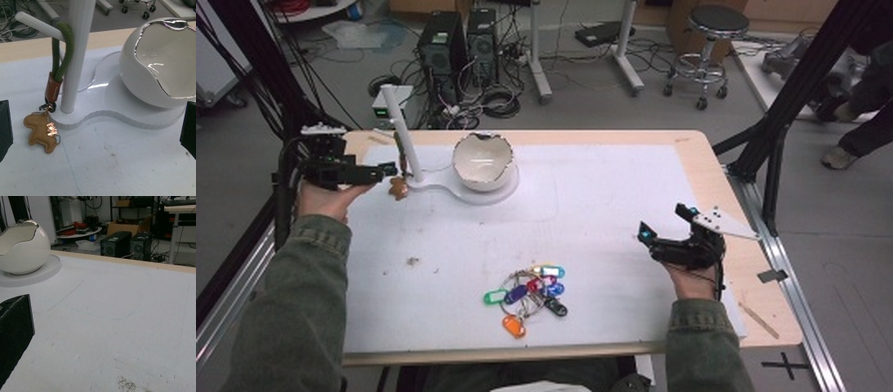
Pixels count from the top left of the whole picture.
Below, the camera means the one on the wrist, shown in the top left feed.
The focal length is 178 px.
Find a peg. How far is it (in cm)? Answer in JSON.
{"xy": [37, 24], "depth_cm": 13.2}
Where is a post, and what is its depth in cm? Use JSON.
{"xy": [79, 49], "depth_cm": 16.6}
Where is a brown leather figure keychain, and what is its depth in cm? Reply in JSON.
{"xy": [41, 131], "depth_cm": 23.6}
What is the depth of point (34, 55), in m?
0.361
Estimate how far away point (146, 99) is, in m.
0.254
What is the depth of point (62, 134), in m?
0.251
